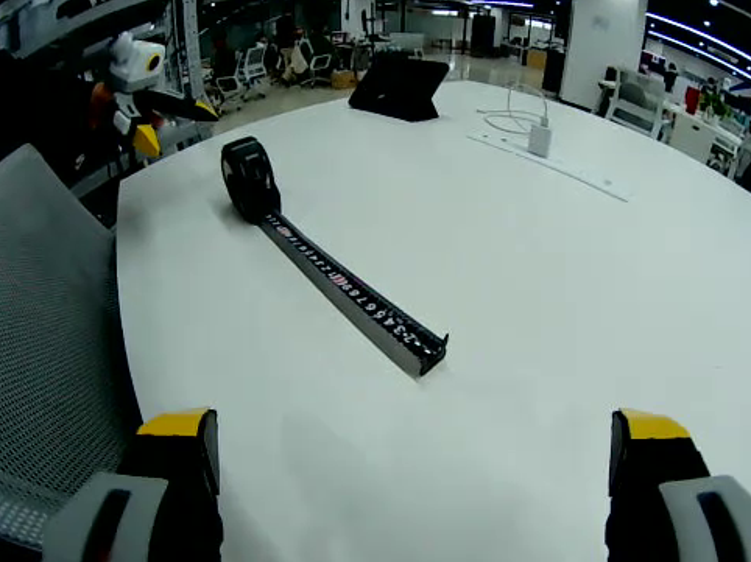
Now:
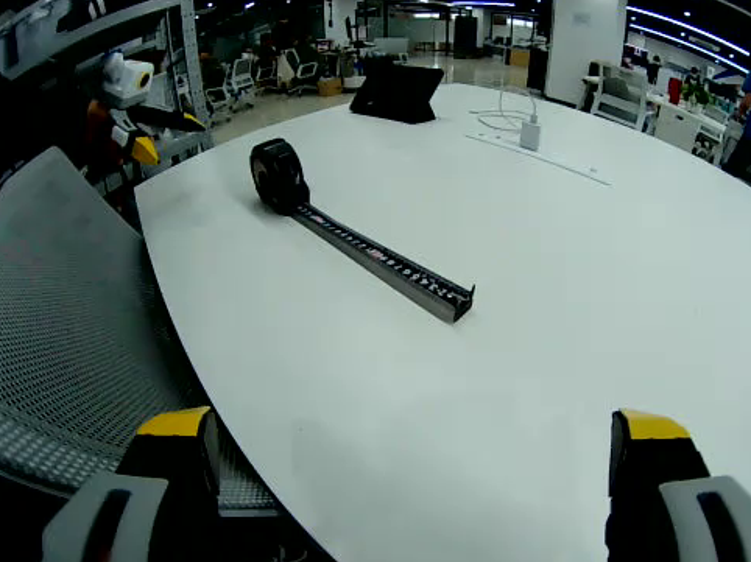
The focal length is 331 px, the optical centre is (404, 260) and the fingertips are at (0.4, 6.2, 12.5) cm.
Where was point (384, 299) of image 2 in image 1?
[344, 339]
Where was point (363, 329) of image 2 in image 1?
[314, 375]
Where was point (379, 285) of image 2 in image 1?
[340, 321]
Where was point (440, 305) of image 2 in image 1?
[405, 355]
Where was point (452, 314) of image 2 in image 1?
[417, 367]
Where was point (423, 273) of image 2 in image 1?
[389, 310]
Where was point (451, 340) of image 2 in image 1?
[415, 396]
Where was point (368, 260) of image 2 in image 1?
[331, 288]
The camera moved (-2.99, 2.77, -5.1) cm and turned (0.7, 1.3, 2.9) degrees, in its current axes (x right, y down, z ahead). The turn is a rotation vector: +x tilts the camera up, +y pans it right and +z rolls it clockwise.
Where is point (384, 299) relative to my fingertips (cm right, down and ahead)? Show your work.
Match in image 1: (344, 339)
Lens distortion: small
Without the rotation = (344, 339) rotated by (-0.7, -1.3, -2.9) degrees = (340, 347)
Shift in y = 347 - 299 = 48 px
Pixels from centre = 347 - 260 = 87 px
Depth = (focal length * move down - pixels from centre * move ahead) / shift = (331 * 2.77 - 87 * (-5.1)) / 48 = (916.87 - (-443.7)) / 48 = 1360.57 / 48 = 28.3 cm
Right of the camera = (x - centre x) * depth / focal length = (384 - 404) * 28.3 / 331 = -1.7 cm
Down from the camera = (y - centre y) * depth / focal length = (299 - 260) * 28.3 / 331 = 3.3 cm
Offset = (right, down, depth) - fingertips = (-1.7, 3.3, 28.3) - (0.4, 6.2, 12.5) = (-2.1, -2.9, 15.8) cm
Would closing now pinch that exact spot? no
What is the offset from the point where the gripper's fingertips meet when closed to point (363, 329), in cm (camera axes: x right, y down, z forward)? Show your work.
Match in image 1: (314, 375)
Lens distortion: too large to triangulate
Estimated depth ≈ 25.5 cm
Right of the camera = (x - centre x) * depth / focal length = (363 - 404) * 25.5 / 331 = -3.2 cm
Down from the camera = (y - centre y) * depth / focal length = (329 - 260) * 25.5 / 331 = 5.3 cm
Offset = (right, down, depth) - fingertips = (-3.2, 5.3, 25.5) - (0.4, 6.2, 12.5) = (-3.6, -0.9, 13.0) cm
Would closing now pinch that exact spot? no
